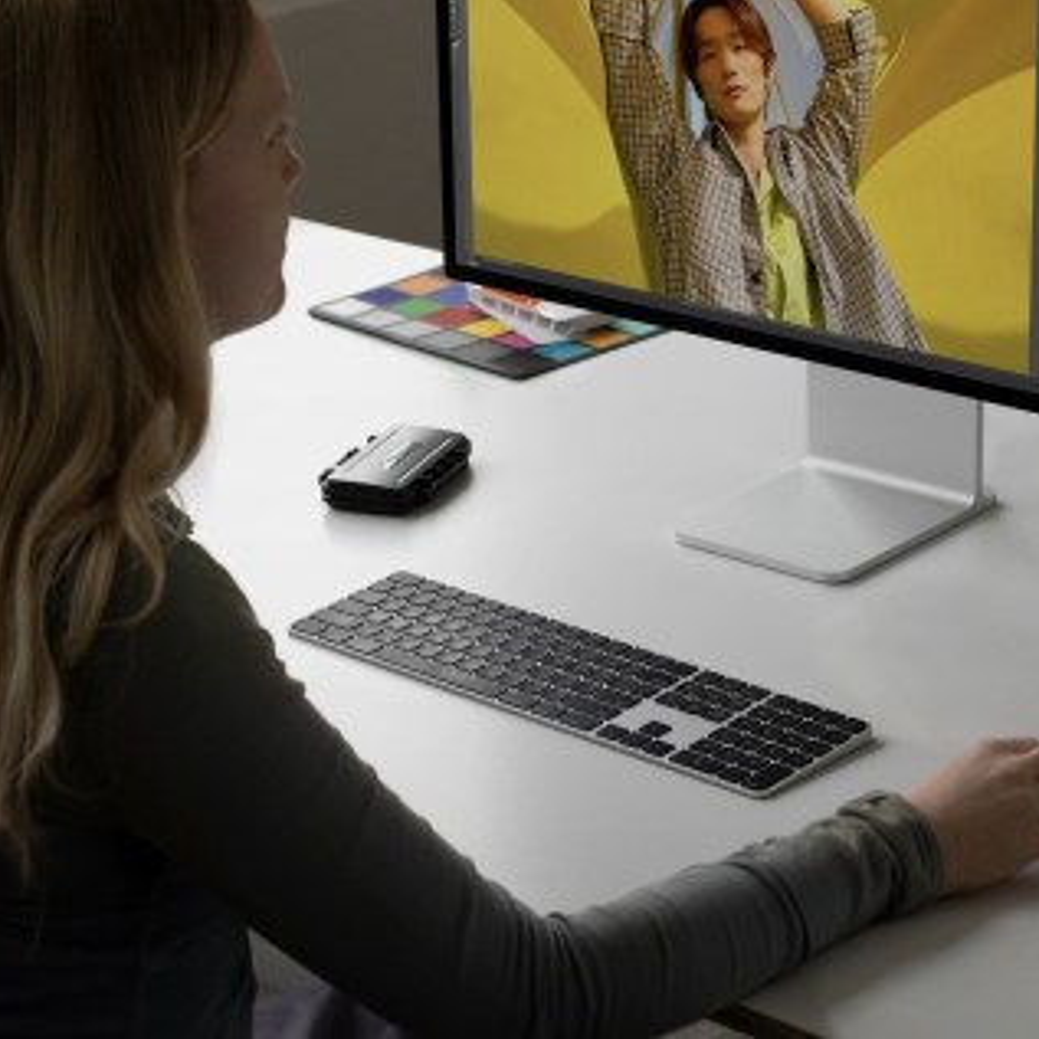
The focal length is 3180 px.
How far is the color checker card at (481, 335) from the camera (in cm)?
268.6
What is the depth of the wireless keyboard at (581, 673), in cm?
202.7
